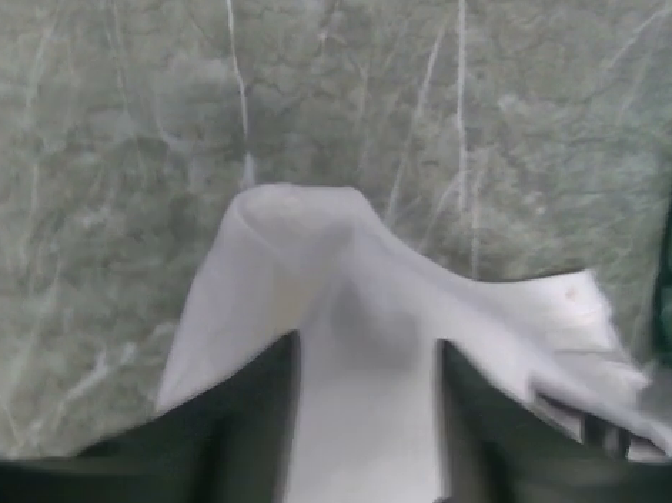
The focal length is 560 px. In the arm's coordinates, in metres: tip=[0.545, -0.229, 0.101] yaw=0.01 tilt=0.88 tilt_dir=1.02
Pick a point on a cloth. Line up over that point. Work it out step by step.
Cloth: at (303, 258)
Where the gripper would land: (266, 300)
Offset right in the image: about 0.014 m
Offset up in the image: about 0.016 m
Image right, in the arm's axes = (cos(yaw), sin(yaw)) = (cos(0.01), sin(0.01)) = (1.000, 0.010)
Image up, in the arm's axes = (-sin(yaw), cos(yaw)) = (-0.010, 1.000)
Move = offset right * image right + offset up * image up = 0.014 * (1.000, 0.010) + 0.016 * (-0.010, 1.000) = (0.014, 0.016) m
Goal = tip + move = (0.545, -0.229) + (0.014, 0.016) = (0.559, -0.213) m
Length of the move = sqrt(0.014^2 + 0.016^2) = 0.021 m
Lined up to begin with (within 0.02 m)? 0.021 >= 0.02, so no
